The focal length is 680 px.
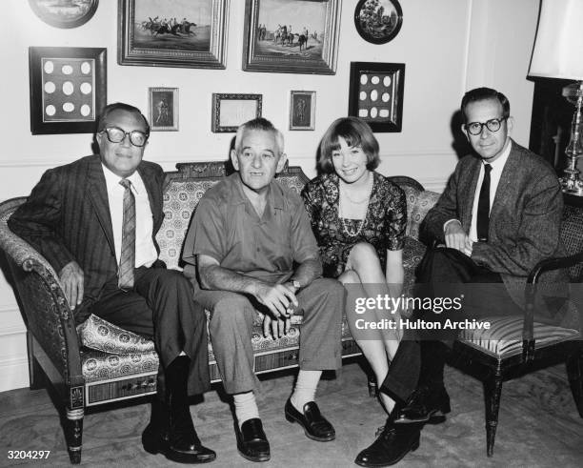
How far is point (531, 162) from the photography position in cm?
340

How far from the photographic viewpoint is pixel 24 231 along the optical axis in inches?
121

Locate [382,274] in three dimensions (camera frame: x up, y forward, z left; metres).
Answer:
(-0.21, 3.42, -0.46)

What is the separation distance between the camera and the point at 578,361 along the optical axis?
137 inches

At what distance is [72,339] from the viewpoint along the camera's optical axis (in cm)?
283

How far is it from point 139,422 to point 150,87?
70.7 inches

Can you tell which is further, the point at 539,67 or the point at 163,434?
the point at 539,67

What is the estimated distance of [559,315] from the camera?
3.34 m

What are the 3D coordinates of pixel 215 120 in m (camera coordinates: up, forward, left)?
(0.67, 4.01, 0.45)

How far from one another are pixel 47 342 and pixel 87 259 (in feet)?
1.35

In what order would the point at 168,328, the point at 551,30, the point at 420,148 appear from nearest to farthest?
the point at 168,328, the point at 551,30, the point at 420,148

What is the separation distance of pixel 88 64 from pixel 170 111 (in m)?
0.51

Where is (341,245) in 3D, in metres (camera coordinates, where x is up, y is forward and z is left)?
(-0.06, 3.61, -0.26)

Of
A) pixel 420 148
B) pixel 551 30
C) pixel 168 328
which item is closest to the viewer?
pixel 168 328

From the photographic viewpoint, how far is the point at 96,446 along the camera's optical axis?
3082 millimetres

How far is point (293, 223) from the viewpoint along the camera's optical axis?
11.2 feet

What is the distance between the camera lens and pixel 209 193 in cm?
331

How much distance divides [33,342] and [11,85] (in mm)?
1304

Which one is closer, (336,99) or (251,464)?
(251,464)

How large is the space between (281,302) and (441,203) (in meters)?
1.33

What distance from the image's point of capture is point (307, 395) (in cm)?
326

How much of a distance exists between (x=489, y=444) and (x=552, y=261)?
34.9 inches
